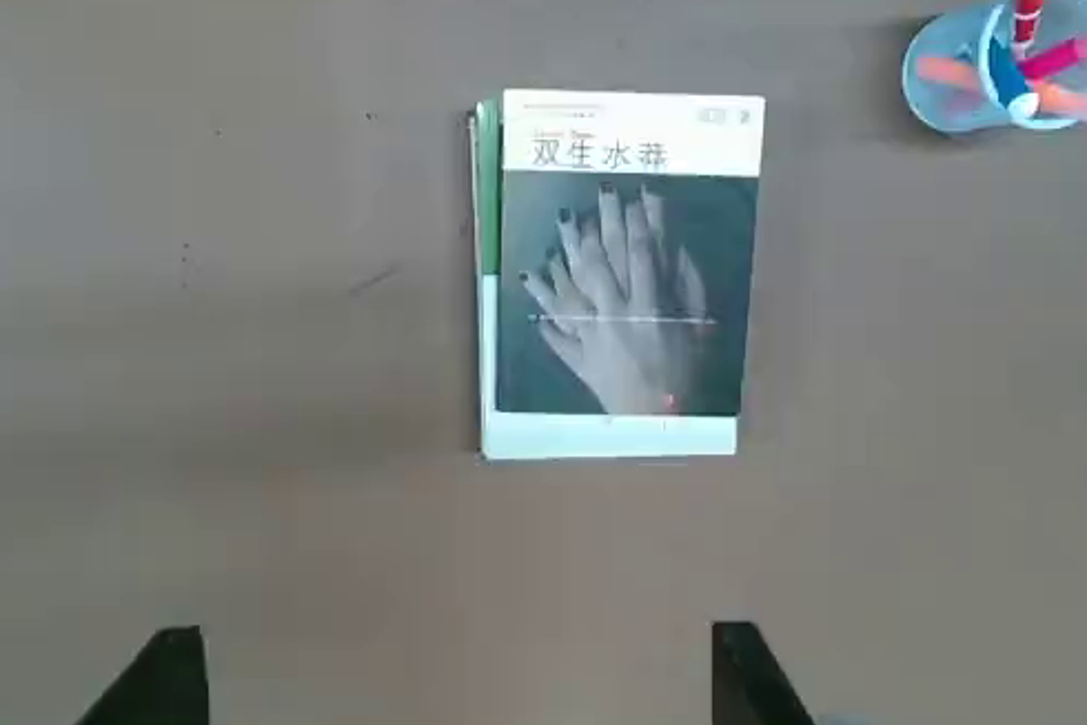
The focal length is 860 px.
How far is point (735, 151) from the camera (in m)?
0.546
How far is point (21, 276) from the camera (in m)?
0.597
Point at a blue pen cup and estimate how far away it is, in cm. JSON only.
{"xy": [1014, 63], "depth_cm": 53.2}
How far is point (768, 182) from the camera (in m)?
0.613
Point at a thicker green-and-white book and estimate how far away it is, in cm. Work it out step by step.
Pixel: (486, 291)
Endpoints: (616, 92), (616, 457)
Apparent span = 457 − 92 = 365 px
Real span ≈ 24.5 cm
Depth = focal length × real span / apparent span = 860 × 24.5 / 365 = 57.7 cm
